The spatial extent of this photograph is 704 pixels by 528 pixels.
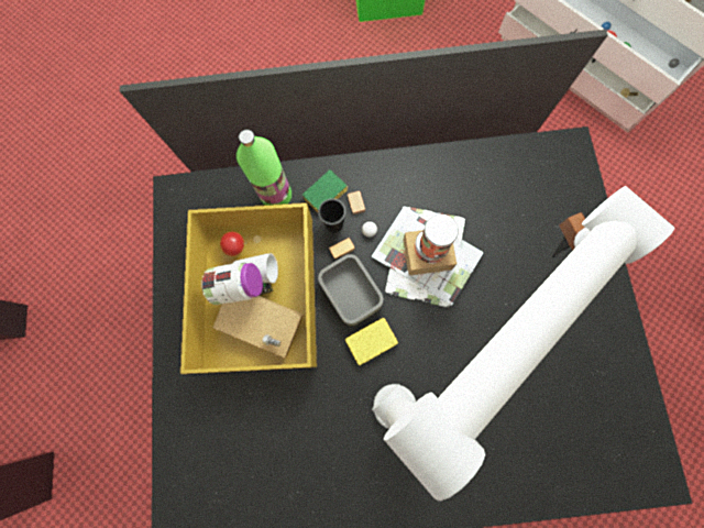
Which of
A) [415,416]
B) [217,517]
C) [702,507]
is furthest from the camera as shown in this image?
[702,507]

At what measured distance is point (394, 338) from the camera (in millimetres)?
1061

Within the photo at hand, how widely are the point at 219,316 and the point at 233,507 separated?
0.458 meters

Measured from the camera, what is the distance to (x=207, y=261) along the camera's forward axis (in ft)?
3.773

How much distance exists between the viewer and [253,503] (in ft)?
3.298

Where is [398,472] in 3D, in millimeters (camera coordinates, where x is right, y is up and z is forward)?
(113, -503, 1012)

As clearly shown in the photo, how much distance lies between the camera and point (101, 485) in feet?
6.126

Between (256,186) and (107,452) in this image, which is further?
(107,452)

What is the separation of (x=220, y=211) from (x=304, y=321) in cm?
35.4

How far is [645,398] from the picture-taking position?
103.6 cm

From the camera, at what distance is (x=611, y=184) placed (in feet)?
7.011

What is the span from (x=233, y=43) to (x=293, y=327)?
204.1 cm

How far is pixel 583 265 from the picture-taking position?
569mm

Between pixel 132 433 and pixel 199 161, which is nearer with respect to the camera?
pixel 199 161

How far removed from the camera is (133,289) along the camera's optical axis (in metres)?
2.078

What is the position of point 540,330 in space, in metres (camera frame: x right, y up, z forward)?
(0.237, -0.084, 0.526)

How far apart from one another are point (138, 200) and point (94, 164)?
340 millimetres
